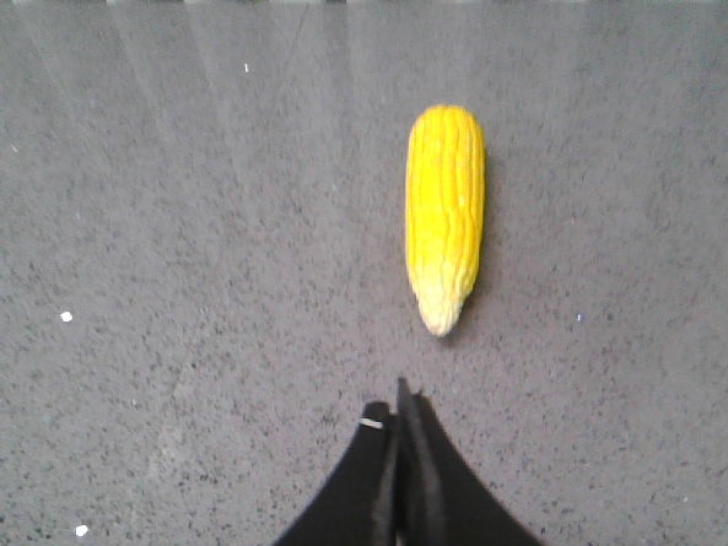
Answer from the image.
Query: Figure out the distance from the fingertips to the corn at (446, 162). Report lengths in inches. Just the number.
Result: 11.0
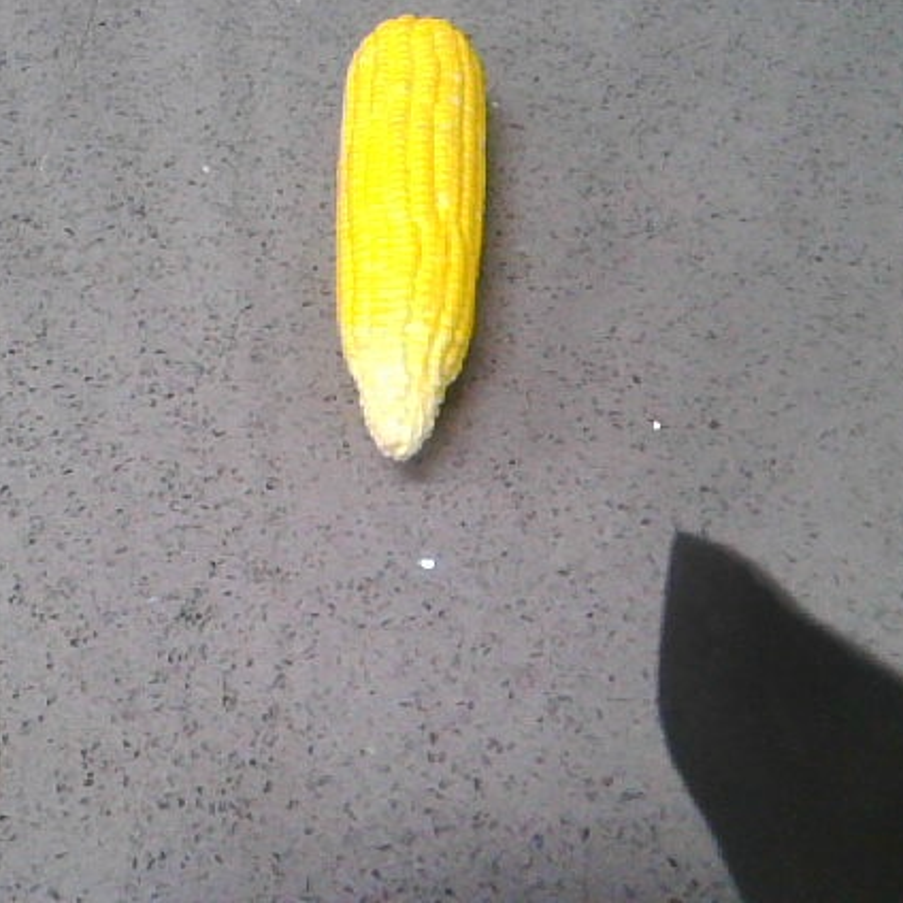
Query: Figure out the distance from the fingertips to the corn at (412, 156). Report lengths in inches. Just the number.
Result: 9.6
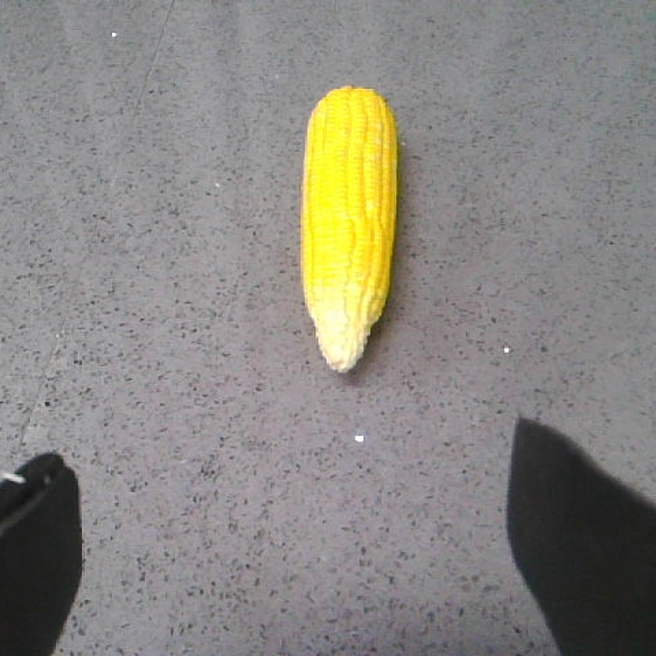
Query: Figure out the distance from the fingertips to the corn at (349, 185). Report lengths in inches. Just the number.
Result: 9.4
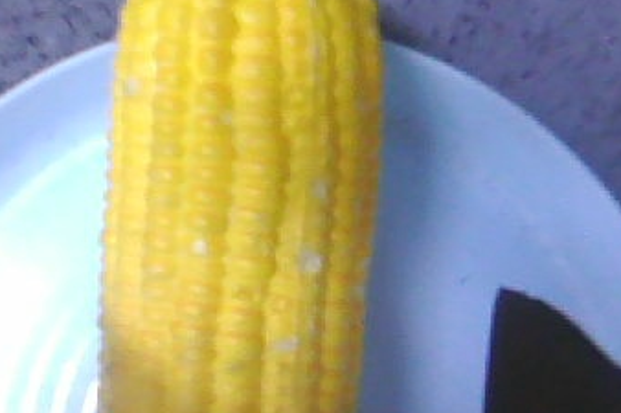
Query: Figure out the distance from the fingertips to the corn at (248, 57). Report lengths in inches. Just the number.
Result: 2.4
